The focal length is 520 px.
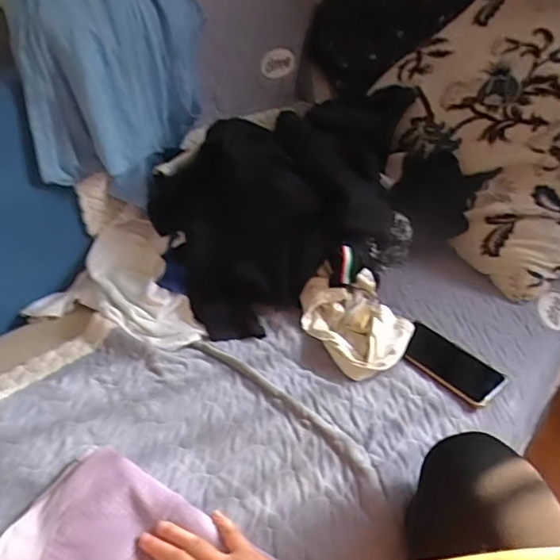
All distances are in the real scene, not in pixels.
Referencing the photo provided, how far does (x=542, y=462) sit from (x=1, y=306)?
3.778 feet

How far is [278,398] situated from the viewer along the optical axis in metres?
0.69

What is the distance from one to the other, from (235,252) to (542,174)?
0.57 meters

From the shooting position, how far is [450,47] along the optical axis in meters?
1.04

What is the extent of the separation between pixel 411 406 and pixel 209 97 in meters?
0.69

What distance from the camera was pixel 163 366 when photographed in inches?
28.89

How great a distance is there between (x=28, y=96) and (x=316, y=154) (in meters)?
0.45

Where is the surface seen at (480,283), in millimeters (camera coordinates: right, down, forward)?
(352, 6, 907)

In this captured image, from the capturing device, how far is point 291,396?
696 mm

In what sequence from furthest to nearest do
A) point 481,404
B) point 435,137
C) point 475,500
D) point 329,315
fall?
point 435,137 > point 329,315 > point 481,404 > point 475,500

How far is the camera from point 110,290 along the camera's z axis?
82.5cm

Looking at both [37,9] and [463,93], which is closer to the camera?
[37,9]

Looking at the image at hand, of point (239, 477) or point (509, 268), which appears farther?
point (509, 268)

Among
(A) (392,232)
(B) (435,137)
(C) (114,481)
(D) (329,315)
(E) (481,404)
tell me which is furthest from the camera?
(B) (435,137)

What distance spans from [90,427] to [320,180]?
0.51m

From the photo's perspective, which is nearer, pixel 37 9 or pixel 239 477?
pixel 239 477

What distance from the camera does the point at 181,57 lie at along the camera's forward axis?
88.4 centimetres

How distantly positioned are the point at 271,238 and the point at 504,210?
0.44m

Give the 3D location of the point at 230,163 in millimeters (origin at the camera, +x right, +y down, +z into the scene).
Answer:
(-76, -180, 793)

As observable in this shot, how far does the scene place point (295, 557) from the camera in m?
0.53

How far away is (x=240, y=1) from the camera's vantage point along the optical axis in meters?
1.14

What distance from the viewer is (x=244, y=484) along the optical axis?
1.939 ft

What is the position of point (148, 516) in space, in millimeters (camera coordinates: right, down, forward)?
(-137, 248, 540)
